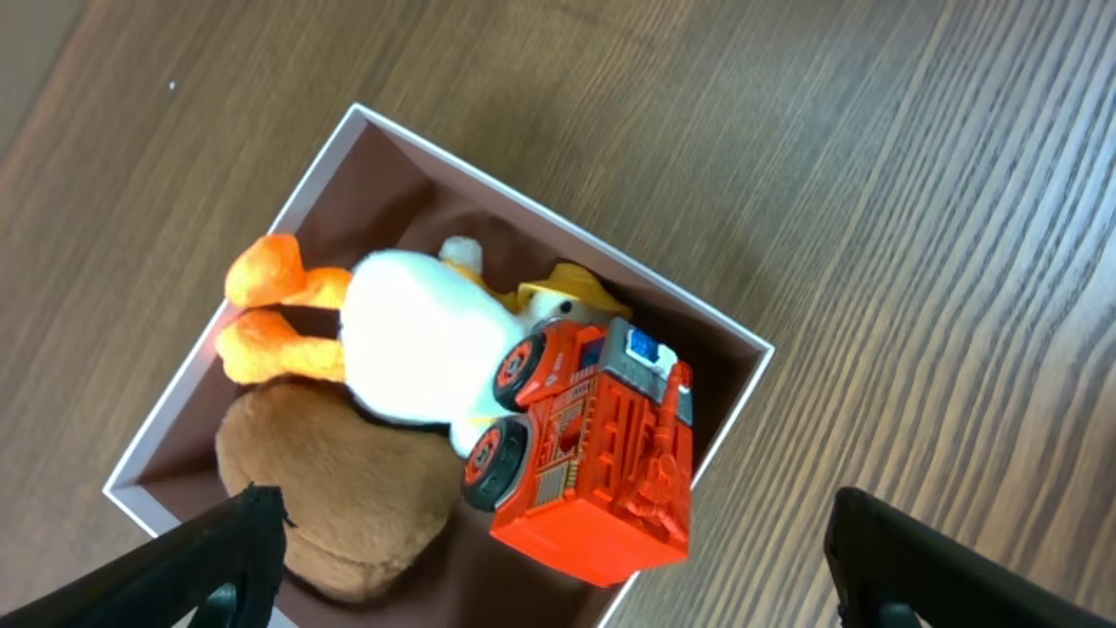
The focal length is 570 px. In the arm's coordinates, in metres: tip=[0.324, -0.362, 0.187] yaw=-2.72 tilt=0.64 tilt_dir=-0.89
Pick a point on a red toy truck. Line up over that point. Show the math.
Red toy truck: pixel (579, 468)
Spot straight below the gripper: (595, 473)
Gap right in the image ≈ -0.004 m
Gap up in the image ≈ 0.001 m
Image right, in the arm's axes = (cos(yaw), sin(yaw)) = (cos(-2.72), sin(-2.72)) = (-0.912, -0.409)
Image up, in the arm's axes = (-sin(yaw), cos(yaw)) = (0.409, -0.912)
Move = gap right · image right + gap up · image up = -0.004 · (-0.912, -0.409) + 0.001 · (0.409, -0.912) = (0.004, 0.001) m
Target = tip + move = (0.324, -0.362) + (0.004, 0.001) = (0.328, -0.361) m
Length of the move = √(0.004² + 0.001²) = 0.004 m
Already lined up (within 0.02 m)? 0.004 < 0.02, so yes
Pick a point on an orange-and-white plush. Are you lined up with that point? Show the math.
Orange-and-white plush: pixel (431, 328)
Spot straight below the gripper: (595, 473)
Gap right in the image ≈ -0.077 m
Gap up in the image ≈ 0.049 m
Image right, in the arm's axes = (cos(yaw), sin(yaw)) = (cos(-2.72), sin(-2.72)) = (-0.912, -0.409)
Image up, in the arm's axes = (-sin(yaw), cos(yaw)) = (0.409, -0.912)
Move = gap right · image right + gap up · image up = -0.077 · (-0.912, -0.409) + 0.049 · (0.409, -0.912) = (0.090, -0.013) m
Target = tip + move = (0.324, -0.362) + (0.090, -0.013) = (0.414, -0.375) m
Length of the move = √(0.090² + (-0.013)²) = 0.091 m
Lined up (within 0.02 m)? 0.091 ≥ 0.02, so no
